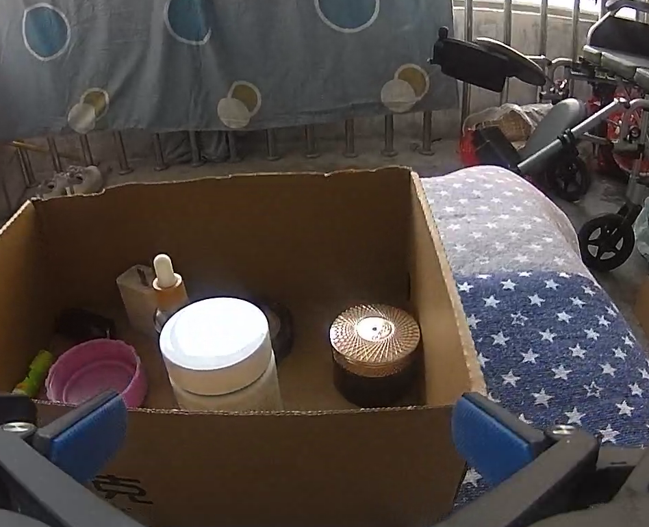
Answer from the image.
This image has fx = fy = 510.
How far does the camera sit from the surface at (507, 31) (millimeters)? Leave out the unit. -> 1714
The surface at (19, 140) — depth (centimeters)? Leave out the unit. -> 183.9
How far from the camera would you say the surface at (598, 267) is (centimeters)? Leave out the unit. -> 131.3
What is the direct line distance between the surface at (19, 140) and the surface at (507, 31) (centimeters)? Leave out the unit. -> 201.3
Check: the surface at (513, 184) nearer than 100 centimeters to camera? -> Yes.
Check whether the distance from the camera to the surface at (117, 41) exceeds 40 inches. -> Yes.
